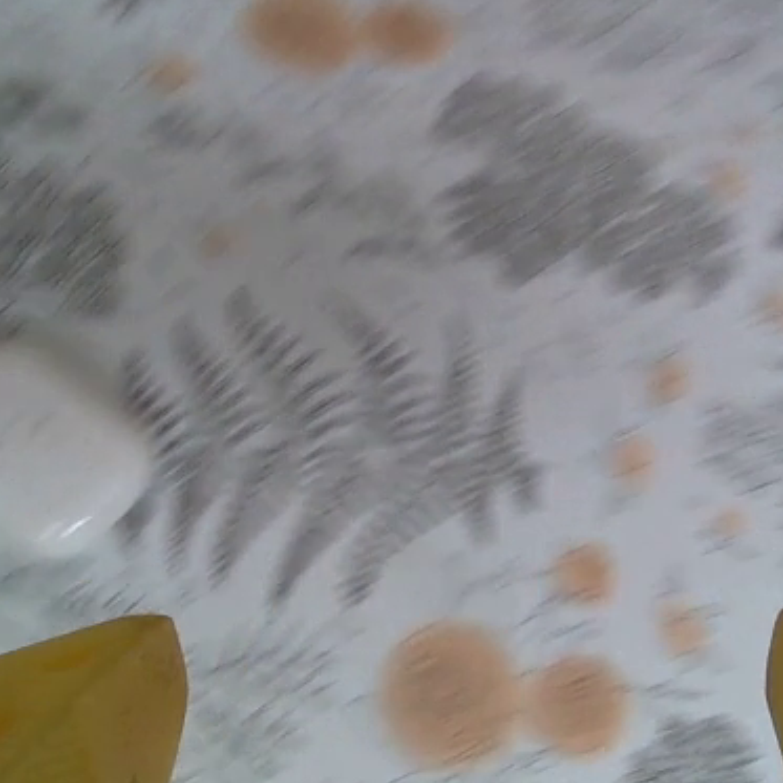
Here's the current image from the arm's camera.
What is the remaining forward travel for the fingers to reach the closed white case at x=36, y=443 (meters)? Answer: Roughly 0.113 m.
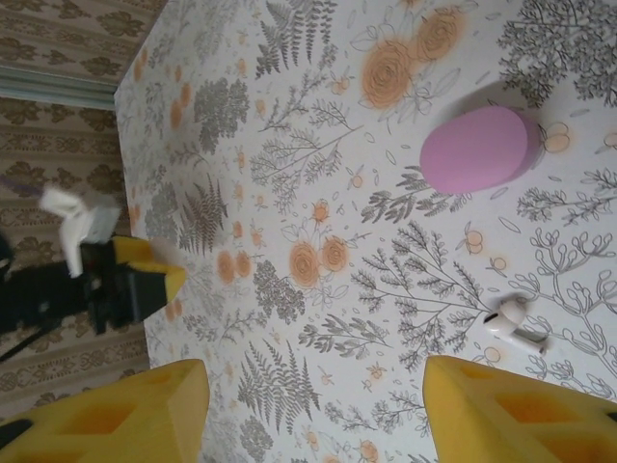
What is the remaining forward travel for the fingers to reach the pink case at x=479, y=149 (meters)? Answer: Roughly 0.123 m.
